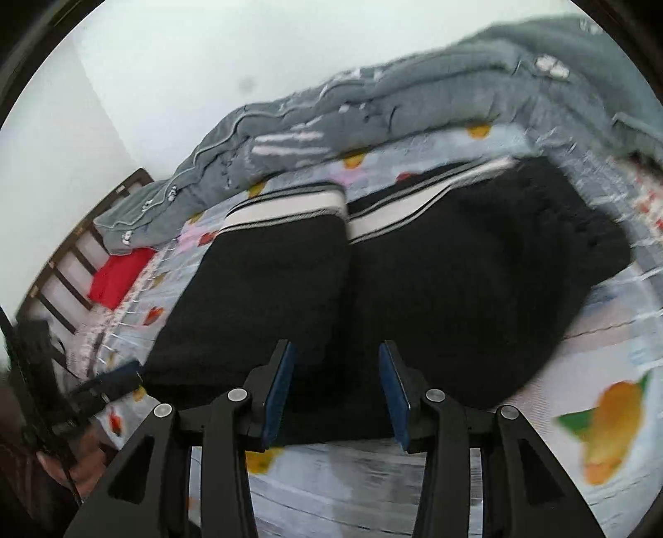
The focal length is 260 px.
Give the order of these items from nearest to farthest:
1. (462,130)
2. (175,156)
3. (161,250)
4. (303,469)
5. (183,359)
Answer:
1. (303,469)
2. (183,359)
3. (462,130)
4. (161,250)
5. (175,156)

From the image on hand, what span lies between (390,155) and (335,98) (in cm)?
15.7

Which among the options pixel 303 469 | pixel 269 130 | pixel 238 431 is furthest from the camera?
pixel 269 130

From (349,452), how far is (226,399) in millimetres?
101

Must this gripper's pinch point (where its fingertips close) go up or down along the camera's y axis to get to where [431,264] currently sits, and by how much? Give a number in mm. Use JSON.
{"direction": "up", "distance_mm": 50}

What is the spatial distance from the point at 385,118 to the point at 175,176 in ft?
2.189

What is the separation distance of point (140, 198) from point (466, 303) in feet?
3.820

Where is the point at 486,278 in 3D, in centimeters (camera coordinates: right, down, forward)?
(10.1, -0.2, 15.1)

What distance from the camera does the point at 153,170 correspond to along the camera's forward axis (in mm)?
947

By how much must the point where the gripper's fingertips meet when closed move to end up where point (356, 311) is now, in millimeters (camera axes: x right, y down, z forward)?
(13, -15, 53)

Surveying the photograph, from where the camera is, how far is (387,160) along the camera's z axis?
41.0 centimetres

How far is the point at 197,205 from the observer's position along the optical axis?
0.676 metres

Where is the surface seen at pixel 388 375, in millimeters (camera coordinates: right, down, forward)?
(20, 37, 94)

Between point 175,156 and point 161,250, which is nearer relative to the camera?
point 161,250

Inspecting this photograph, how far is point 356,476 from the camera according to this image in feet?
0.400

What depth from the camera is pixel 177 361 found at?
168mm

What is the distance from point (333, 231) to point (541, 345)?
202 millimetres

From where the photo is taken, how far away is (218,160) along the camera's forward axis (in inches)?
23.32

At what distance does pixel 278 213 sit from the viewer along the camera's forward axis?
0.280 metres

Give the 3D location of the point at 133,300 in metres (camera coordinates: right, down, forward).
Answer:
(-0.566, 0.052, 0.547)

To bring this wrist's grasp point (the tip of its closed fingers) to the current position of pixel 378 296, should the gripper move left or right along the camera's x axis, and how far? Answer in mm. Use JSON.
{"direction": "right", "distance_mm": 30}

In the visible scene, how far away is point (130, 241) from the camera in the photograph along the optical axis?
27.93 inches

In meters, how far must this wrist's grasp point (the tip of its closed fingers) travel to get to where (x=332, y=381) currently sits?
0.032

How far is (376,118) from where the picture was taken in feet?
1.232

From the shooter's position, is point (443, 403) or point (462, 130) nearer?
point (443, 403)

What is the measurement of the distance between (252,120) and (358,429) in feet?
2.011

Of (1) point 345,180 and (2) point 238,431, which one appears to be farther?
(1) point 345,180
